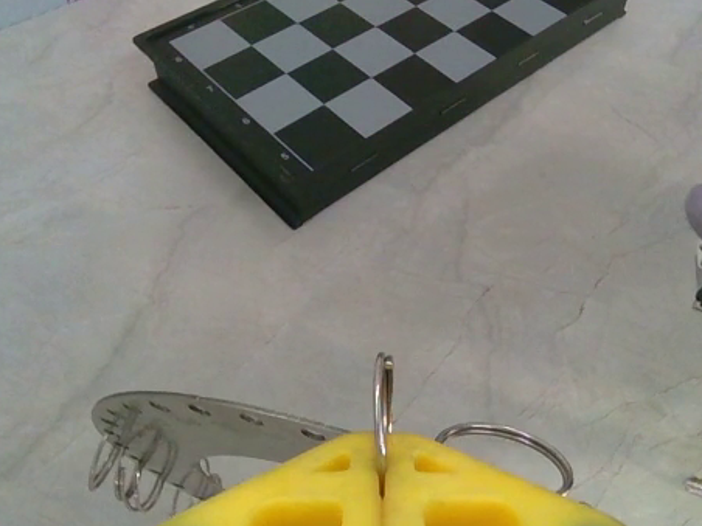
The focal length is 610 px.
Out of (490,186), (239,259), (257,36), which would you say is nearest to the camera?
(239,259)

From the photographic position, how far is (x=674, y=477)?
11.42 inches

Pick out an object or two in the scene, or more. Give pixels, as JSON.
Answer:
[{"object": "flat grey perforated plate", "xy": [201, 416]}, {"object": "keyring", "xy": [382, 399]}]

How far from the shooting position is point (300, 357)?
1.080 feet

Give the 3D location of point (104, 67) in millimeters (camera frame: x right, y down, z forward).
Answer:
(-188, -150, 466)

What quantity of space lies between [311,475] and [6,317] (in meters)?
0.325

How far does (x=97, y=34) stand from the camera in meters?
0.489

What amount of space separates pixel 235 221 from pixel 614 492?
10.10 inches

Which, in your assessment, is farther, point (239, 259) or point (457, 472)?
point (239, 259)

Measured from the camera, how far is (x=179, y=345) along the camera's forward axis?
33.4cm

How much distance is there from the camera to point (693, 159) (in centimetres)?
40.7

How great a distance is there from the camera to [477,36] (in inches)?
16.52

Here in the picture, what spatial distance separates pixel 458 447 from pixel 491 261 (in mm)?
115

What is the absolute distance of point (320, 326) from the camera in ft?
1.113

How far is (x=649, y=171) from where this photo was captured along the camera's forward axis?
0.401 m

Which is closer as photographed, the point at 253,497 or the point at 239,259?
the point at 253,497

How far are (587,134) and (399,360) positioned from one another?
0.731 ft

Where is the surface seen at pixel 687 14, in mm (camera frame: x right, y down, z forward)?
(291, -215, 502)
